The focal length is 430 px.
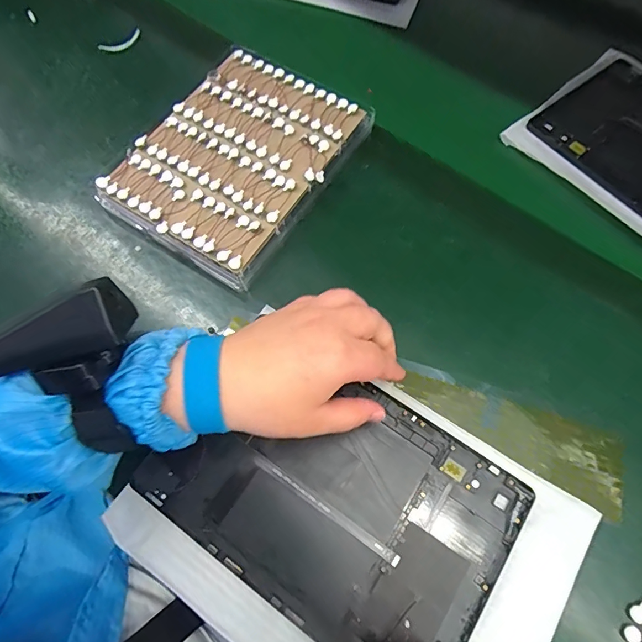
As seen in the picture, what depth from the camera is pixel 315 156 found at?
0.369 metres

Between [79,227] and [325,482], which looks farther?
[79,227]

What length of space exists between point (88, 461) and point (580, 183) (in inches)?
17.91

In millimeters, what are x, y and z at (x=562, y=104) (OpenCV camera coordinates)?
(245, -220, 431)

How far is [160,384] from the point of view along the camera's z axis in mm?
221

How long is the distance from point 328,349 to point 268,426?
0.054 metres

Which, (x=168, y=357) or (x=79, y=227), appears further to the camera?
(x=79, y=227)

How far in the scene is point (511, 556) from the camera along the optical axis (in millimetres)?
278

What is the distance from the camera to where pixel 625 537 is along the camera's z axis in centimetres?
28.5

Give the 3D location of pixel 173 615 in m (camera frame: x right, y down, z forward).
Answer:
(-0.123, 0.244, 0.353)

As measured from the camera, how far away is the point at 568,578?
0.275 m

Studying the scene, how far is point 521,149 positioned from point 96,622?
547mm

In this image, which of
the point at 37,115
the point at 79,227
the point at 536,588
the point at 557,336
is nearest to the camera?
the point at 536,588

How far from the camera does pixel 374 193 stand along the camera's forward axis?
384 millimetres

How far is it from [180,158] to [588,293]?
14.18 inches

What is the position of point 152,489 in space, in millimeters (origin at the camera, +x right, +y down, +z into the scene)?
(-117, 117, 295)

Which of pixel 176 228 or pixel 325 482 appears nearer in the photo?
pixel 325 482

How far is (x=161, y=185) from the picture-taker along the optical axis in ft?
1.190

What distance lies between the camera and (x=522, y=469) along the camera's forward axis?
296mm

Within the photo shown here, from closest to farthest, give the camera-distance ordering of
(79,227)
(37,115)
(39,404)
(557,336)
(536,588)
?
(39,404), (536,588), (557,336), (79,227), (37,115)

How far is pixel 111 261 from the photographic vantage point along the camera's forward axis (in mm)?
370

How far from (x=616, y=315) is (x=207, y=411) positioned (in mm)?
318

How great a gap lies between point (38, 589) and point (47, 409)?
10.43 inches
